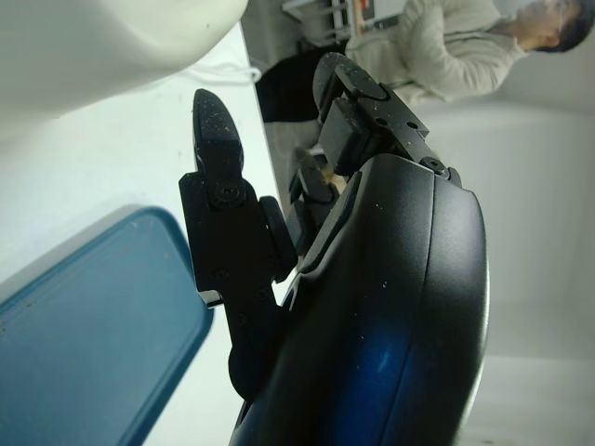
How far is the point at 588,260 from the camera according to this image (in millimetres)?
2479

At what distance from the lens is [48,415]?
16.7 cm

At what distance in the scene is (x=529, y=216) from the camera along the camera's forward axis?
268.8 centimetres

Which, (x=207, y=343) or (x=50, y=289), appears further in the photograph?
(x=207, y=343)

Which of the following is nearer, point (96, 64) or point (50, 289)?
point (96, 64)

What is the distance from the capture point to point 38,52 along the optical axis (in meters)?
0.064

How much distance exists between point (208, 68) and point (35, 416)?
0.367 m

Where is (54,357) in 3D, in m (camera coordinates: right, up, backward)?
(-0.148, -0.089, -0.174)

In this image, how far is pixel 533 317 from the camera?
9.275ft

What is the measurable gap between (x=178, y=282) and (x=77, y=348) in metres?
0.096

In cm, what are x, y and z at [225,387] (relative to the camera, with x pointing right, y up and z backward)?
(-7.7, -21.2, -34.7)

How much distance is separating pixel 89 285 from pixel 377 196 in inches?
8.50

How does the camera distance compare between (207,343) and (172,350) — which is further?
(207,343)

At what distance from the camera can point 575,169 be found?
7.882 feet

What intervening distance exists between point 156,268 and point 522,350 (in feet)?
12.376

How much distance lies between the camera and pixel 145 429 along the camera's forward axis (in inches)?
8.63

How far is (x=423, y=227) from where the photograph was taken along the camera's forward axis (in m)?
0.066

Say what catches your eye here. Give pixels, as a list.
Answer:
- person (445, 55)
